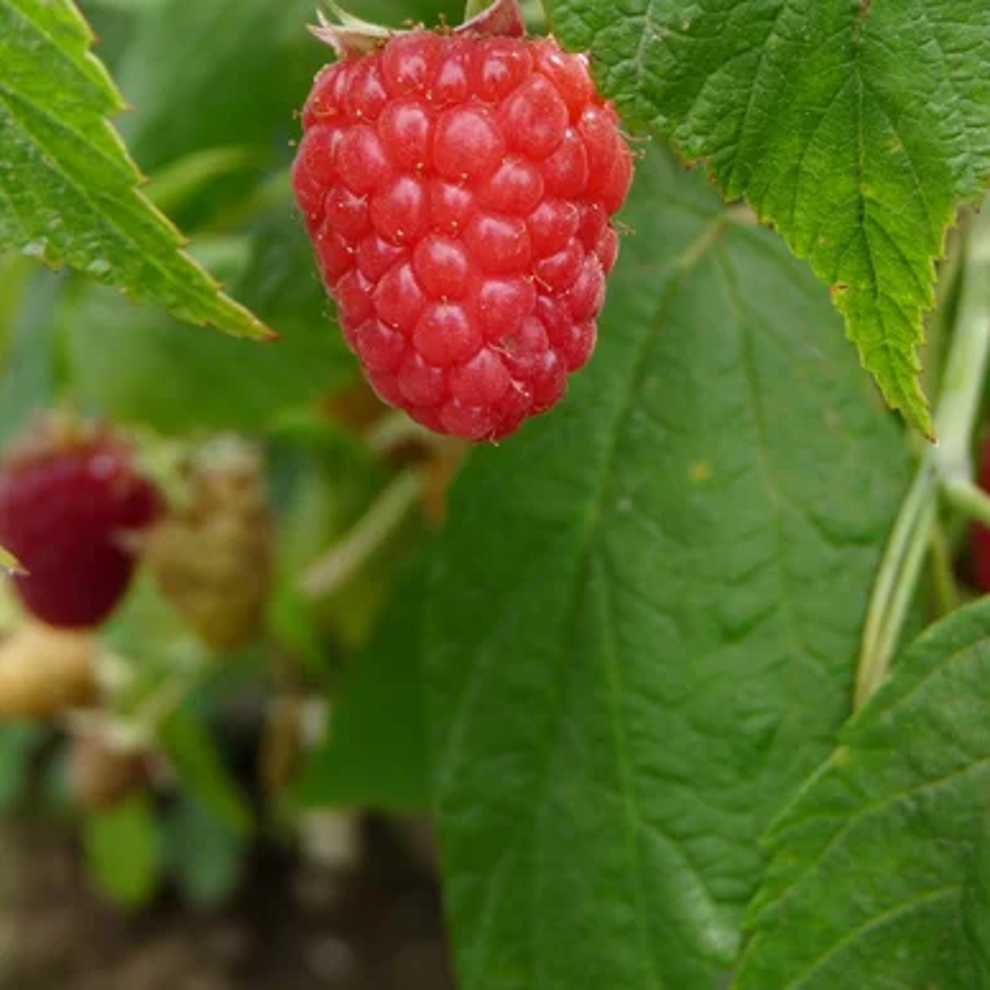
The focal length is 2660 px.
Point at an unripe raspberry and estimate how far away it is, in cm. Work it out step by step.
Position in the image: (463, 218)
Opposite edges: (442, 34), (488, 437)
Span in the image = √((488 - 442)² + (437 - 34)²) = 406 px
True span ≈ 2.3 cm
Distance from the camera = focal length × true span / span in the image = 2660 × 2.3 / 406 = 15.1 cm
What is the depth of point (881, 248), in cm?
14.5
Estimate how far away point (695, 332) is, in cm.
19.0
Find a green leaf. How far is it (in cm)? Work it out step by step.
Position in the image: (657, 611)
Opposite edges: (557, 986), (756, 228)
Span in the image = √((756 - 557)² + (986 - 228)²) = 784 px
True span ≈ 5.4 cm
Distance from the camera = focal length × true span / span in the image = 2660 × 5.4 / 784 = 18.3 cm
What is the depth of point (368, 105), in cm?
15.5
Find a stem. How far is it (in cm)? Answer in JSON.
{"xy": [947, 447], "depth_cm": 18.1}
